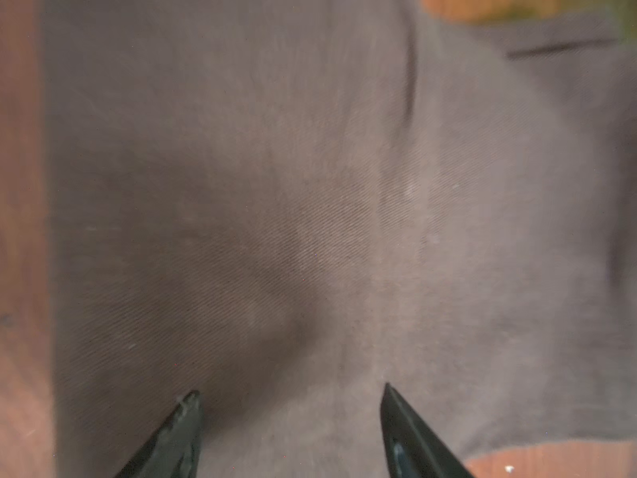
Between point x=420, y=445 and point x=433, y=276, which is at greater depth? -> Point x=433, y=276.
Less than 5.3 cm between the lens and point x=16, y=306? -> No.
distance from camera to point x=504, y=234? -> 16.9 cm.
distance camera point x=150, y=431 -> 11.2 cm.
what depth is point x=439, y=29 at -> 14.7 cm.
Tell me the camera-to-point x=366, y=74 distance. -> 12.8 cm.
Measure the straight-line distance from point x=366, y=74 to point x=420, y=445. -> 13.3 cm.
